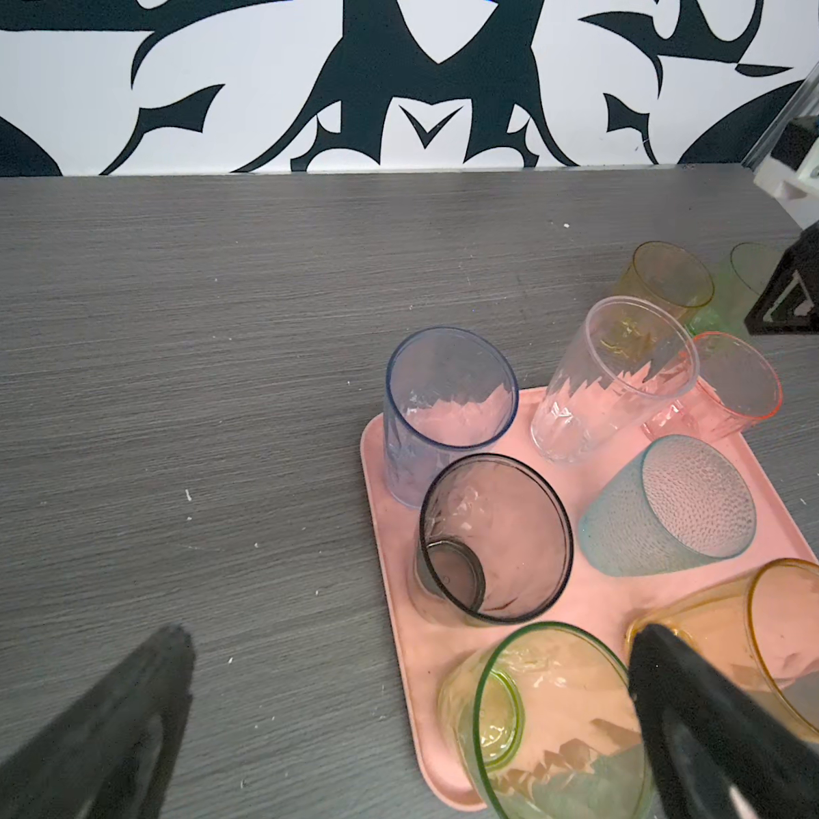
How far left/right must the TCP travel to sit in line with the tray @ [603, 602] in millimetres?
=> Right: 162 mm
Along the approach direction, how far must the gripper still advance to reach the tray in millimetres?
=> Around 197 mm
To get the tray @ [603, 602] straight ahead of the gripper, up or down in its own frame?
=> Down
